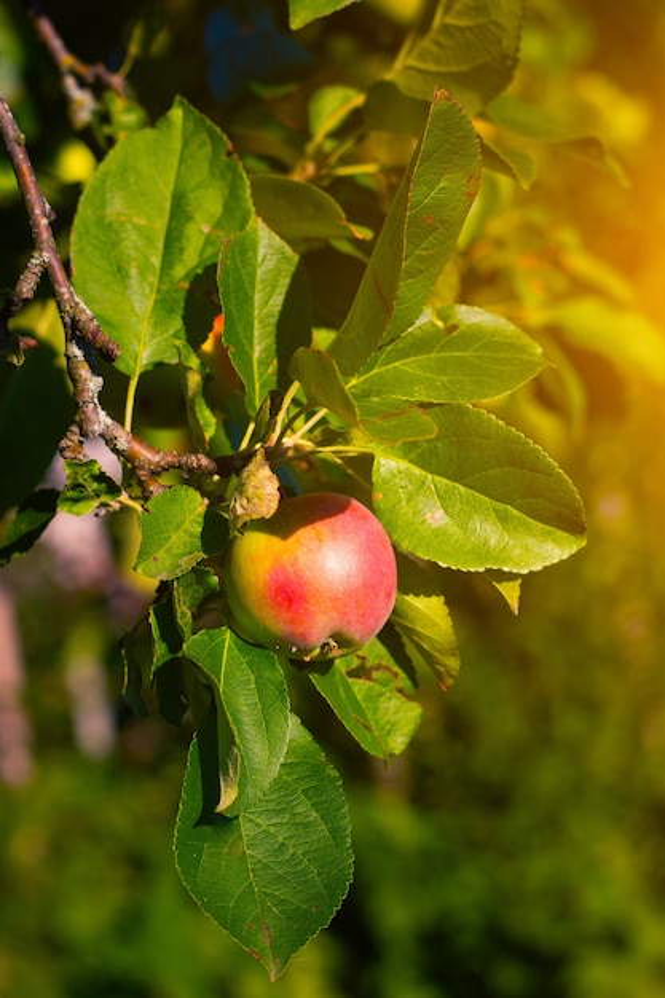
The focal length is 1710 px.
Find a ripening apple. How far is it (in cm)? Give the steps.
Location: (311, 577)
Edges: (230, 617), (389, 541)
Size in the image = sqrt((389 - 230)**2 + (617 - 541)**2) = 176 px
Physical size ~ 5.9 cm
Depth = focal length * physical size / size in the image = 1710 * 5.9 / 176 = 57.3 cm
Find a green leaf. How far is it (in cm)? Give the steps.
Location: (415, 235)
Edges: (354, 372), (466, 117)
Size in the image = sqrt((466 - 354)**2 + (372 - 117)**2) = 279 px
Physical size ~ 8.8 cm
Depth = focal length * physical size / size in the image = 1710 * 8.8 / 279 = 53.9 cm
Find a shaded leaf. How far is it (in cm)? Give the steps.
Location: (155, 230)
Edges: (117, 364), (193, 112)
Size in the image = sqrt((193 - 117)**2 + (364 - 112)**2) = 263 px
Physical size ~ 9.9 cm
Depth = focal length * physical size / size in the image = 1710 * 9.9 / 263 = 64.4 cm
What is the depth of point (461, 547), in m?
0.58
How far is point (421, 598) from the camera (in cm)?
63.3
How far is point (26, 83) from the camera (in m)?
0.85
